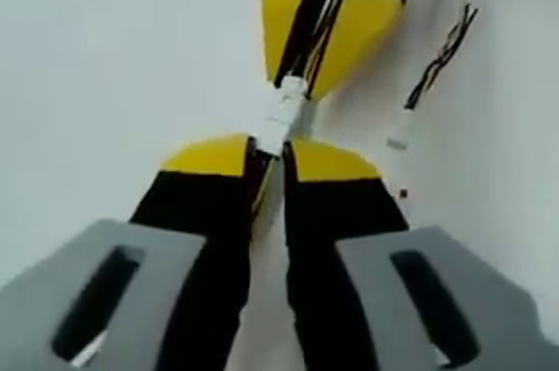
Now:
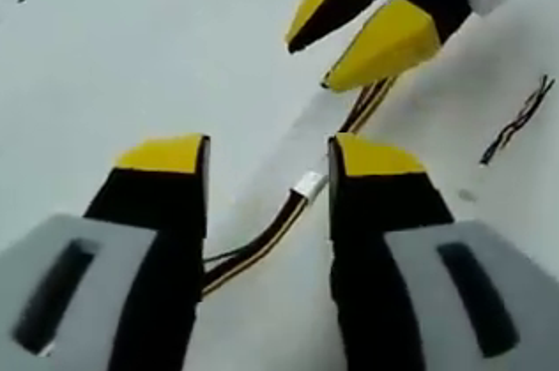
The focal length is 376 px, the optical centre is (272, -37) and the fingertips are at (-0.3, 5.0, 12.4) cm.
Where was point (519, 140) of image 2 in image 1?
[446, 78]
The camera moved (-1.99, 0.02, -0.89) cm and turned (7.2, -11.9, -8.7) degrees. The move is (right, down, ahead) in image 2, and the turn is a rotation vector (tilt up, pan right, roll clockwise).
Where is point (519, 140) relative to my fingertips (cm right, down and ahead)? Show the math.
Same point in image 1: (446, 78)
Lens distortion: too large to triangulate
Depth ≈ 14.8 cm
Right of the camera ≈ 12.8 cm
Down from the camera ≈ 9.2 cm
Offset = (right, down, depth) - fingertips = (12.8, 9.2, 14.8) - (-0.3, 5.0, 12.4) = (13.1, 4.2, 2.4) cm
Between the fingers? no
